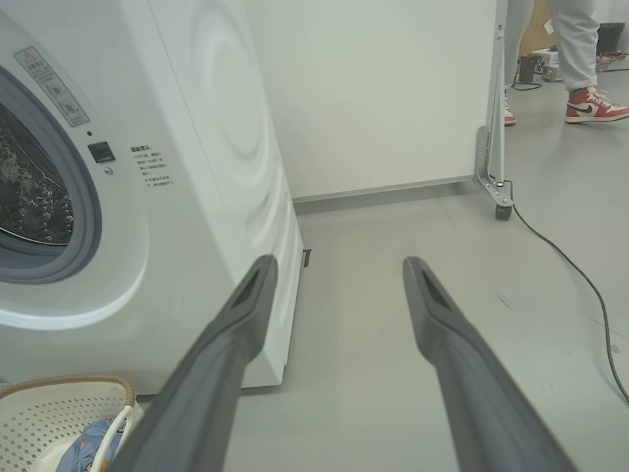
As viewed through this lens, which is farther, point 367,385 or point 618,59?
point 618,59

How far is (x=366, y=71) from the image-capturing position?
2.870ft

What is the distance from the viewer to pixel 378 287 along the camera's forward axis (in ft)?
2.59

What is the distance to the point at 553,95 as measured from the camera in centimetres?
196.1

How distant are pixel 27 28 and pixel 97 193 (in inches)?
6.69

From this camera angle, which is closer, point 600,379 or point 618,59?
point 600,379

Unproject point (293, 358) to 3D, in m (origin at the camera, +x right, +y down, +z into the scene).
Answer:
(-0.047, 0.252, 0.651)

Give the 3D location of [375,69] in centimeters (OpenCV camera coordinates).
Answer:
(15.5, -43.6, 87.3)

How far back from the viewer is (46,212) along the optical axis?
1.822ft

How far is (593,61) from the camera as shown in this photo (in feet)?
4.28

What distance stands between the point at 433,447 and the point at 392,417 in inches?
2.99

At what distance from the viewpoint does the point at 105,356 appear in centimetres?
53.0

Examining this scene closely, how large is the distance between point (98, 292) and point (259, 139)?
1.263 feet

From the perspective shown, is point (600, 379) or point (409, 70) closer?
point (600, 379)

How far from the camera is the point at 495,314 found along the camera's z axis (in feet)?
2.12

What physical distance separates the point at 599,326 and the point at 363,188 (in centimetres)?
69.9

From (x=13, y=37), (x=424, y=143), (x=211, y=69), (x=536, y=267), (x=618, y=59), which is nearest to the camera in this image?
(x=13, y=37)

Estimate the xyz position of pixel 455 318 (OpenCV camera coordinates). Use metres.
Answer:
(0.037, 0.022, 0.084)

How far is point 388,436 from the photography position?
0.48 metres

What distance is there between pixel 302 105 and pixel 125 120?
0.66 metres

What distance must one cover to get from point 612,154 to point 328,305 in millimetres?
1243

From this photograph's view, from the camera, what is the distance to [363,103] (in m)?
0.92

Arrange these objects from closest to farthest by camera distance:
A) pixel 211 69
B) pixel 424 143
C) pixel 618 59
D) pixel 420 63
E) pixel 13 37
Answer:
1. pixel 13 37
2. pixel 211 69
3. pixel 420 63
4. pixel 424 143
5. pixel 618 59
